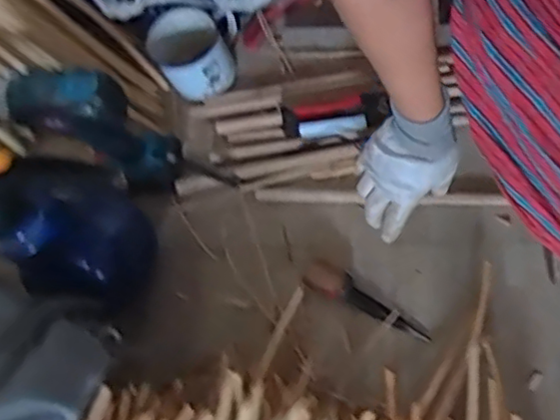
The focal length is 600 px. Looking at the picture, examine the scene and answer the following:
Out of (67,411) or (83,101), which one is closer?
(67,411)

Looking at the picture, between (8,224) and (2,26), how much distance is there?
0.330m

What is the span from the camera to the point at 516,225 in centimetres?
73.9

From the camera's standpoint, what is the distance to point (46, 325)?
627 mm

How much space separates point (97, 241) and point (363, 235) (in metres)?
0.298

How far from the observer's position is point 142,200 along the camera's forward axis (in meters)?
0.814

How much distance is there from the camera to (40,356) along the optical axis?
1.953 feet

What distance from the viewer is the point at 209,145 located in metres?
0.856

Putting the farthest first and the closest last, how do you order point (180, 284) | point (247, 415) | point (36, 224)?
point (180, 284) > point (36, 224) > point (247, 415)

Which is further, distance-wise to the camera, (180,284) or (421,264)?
(180,284)

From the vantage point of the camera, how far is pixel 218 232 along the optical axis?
31.92 inches

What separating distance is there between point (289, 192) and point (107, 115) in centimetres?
22.9

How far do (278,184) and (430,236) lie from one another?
0.680 feet

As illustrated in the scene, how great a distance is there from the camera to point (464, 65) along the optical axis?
449mm

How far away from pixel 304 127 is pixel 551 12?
1.495 ft

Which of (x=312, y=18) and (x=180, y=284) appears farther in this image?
(x=312, y=18)

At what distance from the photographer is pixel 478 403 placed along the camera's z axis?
576 mm

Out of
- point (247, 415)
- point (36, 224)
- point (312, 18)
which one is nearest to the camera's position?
point (247, 415)

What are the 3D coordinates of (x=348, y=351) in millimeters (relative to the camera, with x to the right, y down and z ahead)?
(81, 164, 701)

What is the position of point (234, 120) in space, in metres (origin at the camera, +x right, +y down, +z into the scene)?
(-0.057, -0.120, 0.838)

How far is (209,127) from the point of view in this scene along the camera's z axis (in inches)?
33.96

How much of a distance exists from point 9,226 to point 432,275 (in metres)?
0.441

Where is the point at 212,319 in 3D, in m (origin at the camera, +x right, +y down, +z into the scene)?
(-0.076, 0.131, 0.761)
